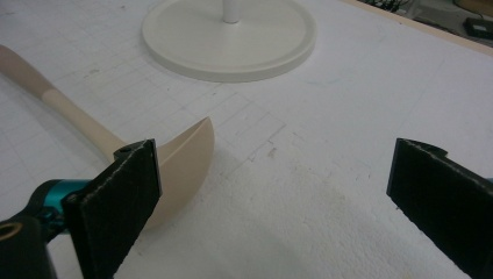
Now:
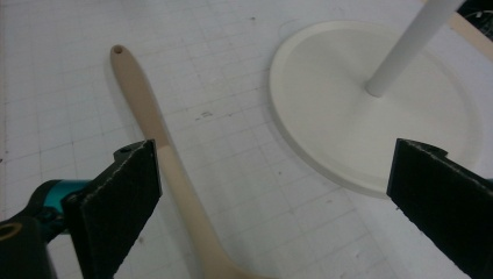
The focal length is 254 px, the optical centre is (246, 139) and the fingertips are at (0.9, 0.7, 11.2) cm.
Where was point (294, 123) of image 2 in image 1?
[170, 53]
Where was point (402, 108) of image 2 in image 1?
[256, 25]
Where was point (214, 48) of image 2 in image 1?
[91, 31]
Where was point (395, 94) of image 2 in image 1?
[247, 18]
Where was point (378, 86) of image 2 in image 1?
[230, 13]
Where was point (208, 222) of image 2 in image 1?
[110, 133]
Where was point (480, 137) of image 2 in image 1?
[314, 29]
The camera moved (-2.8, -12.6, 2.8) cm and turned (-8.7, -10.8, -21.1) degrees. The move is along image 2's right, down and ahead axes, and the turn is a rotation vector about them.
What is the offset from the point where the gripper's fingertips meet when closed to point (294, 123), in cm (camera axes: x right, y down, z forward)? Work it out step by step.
In image 1: (170, 53)
Lens distortion: small
Without the rotation = (170, 53) rotated by (8.7, 10.8, 21.1) degrees = (260, -3)
Shift in y = -3 - 123 = -126 px
Pixels from centre = -3 - 139 = -142 px
Depth = (focal length · move down - pixels from centre · move ahead) / shift = (254 · (-12.6) - (-142) · 2.8) / (-126) = (-3200.4 - (-397.6)) / (-126) = -2802.8 / (-126) = 22.2 cm
Right of the camera = (x - centre x) · depth / focal length = (294 - 246) · 22.2 / 254 = 4.2 cm
Down from the camera = (y - centre y) · depth / focal length = (123 - 139) · 22.2 / 254 = -1.4 cm
Offset = (right, down, depth) - fingertips = (4.2, -1.4, 22.2) - (0.9, 0.7, 11.2) = (3.3, -2.1, 11.0) cm
If I closed now, would that point be between the fingertips? no
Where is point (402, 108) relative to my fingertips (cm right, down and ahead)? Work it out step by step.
In image 1: (256, 25)
Lens distortion: small
Without the rotation = (256, 25) rotated by (8.7, 10.8, 21.1) degrees = (361, -8)
Shift in y = -8 - 108 = -116 px
Pixels from centre = -8 - 139 = -147 px
Depth = (focal length · move down - pixels from centre · move ahead) / shift = (254 · (-12.6) - (-147) · 2.8) / (-116) = (-3200.4 - (-411.6)) / (-116) = -2788.8 / (-116) = 24.0 cm
Right of the camera ≈ 14.9 cm
Down from the camera ≈ -2.9 cm
Offset = (right, down, depth) - fingertips = (14.9, -2.9, 24.0) - (0.9, 0.7, 11.2) = (14.0, -3.6, 12.8) cm
If I closed now, would that point be between the fingertips? no
